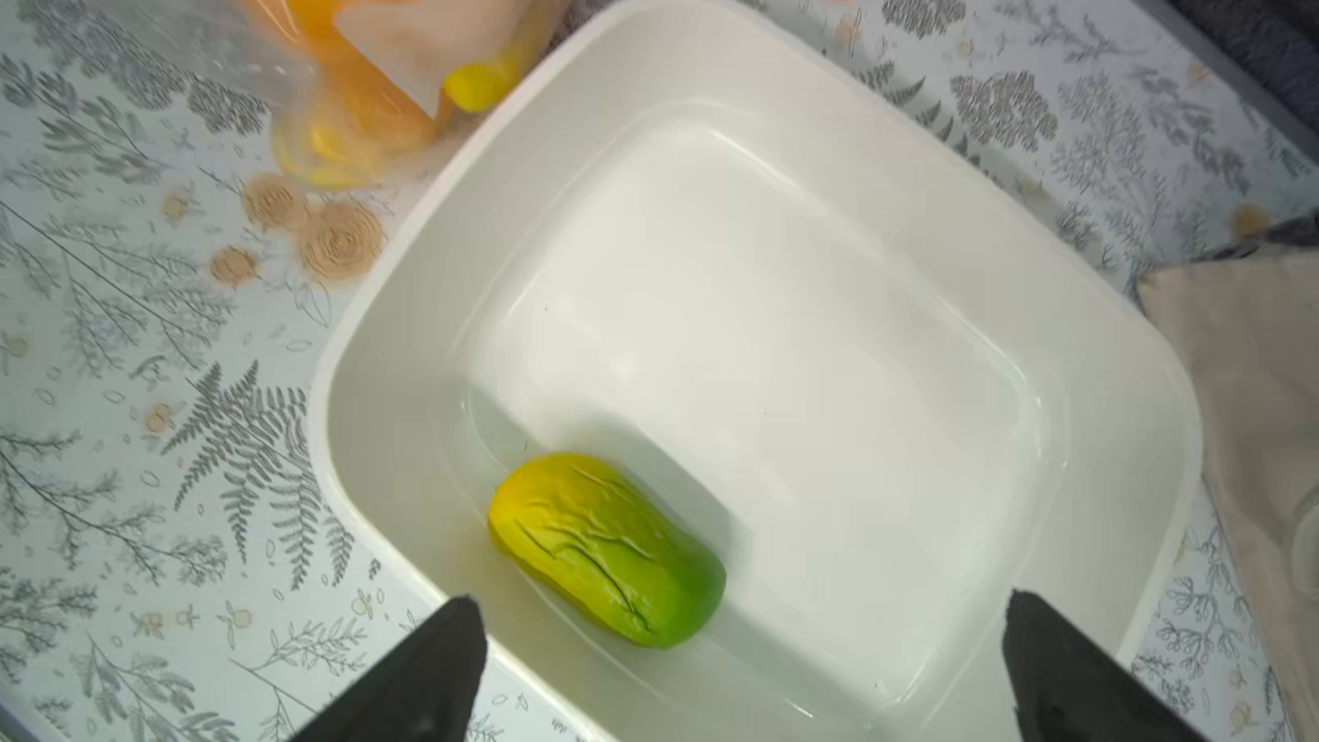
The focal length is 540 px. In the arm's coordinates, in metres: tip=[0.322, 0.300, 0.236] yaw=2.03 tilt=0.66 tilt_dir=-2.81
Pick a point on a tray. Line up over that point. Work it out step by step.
Tray: pixel (793, 314)
Spot straight below the gripper: (700, 491)
Error right in the image ≈ 0.055 m
Error up in the image ≈ 0.097 m
Image right, in the arm's axes = (cos(yaw), sin(yaw)) = (cos(2.03), sin(2.03)) = (-0.443, 0.896)
Image up, in the arm's axes = (-sin(yaw), cos(yaw)) = (-0.896, -0.443)
Move = error right × image right + error up × image up = 0.055 × (-0.443, 0.896) + 0.097 × (-0.896, -0.443) = (-0.111, 0.006) m
New position = tip + move = (0.322, 0.300) + (-0.111, 0.006) = (0.211, 0.306) m
Length of the move = √((-0.111)² + 0.006²) = 0.111 m
Lined up before moving (within 0.02 m)? 0.111 ≥ 0.02, so no
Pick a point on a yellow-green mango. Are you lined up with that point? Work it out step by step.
Yellow-green mango: pixel (609, 548)
Spot straight below the gripper: (700, 491)
Error right in the image ≈ -0.044 m
Error up in the image ≈ -0.019 m
Image right, in the arm's axes = (cos(yaw), sin(yaw)) = (cos(2.03), sin(2.03)) = (-0.443, 0.896)
Image up, in the arm's axes = (-sin(yaw), cos(yaw)) = (-0.896, -0.443)
Move = error right × image right + error up × image up = -0.044 × (-0.443, 0.896) + (-0.019) × (-0.896, -0.443) = (0.037, -0.031) m
New position = tip + move = (0.322, 0.300) + (0.037, -0.031) = (0.359, 0.269) m
Length of the move = √(0.037² + (-0.031)²) = 0.048 m
Lined up (within 0.02 m)? 0.048 ≥ 0.02, so no
